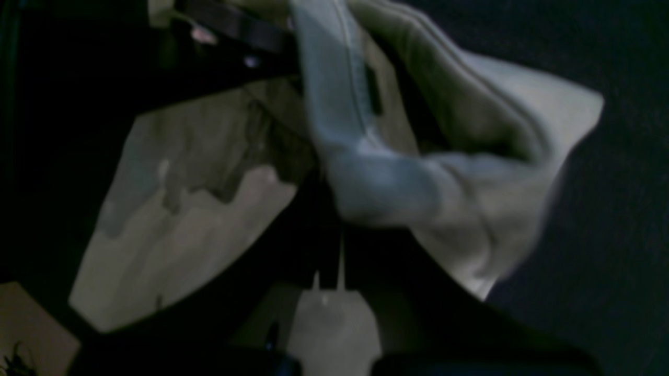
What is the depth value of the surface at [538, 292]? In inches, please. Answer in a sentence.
In this image, the depth of the surface at [538, 292] is roughly 5.8 in.
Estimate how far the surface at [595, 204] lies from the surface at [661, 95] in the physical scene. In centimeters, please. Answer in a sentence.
The actual distance between the surface at [661, 95] and the surface at [595, 204] is close to 5.3 cm.
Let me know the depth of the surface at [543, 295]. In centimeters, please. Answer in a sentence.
In this image, the depth of the surface at [543, 295] is roughly 14.6 cm.
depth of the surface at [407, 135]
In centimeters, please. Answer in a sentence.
The estimated depth of the surface at [407, 135] from the camera is 13.8 cm.
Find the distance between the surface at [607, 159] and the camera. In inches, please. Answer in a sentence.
The distance from the camera to the surface at [607, 159] is 5.1 in.
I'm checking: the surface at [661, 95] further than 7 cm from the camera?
Yes
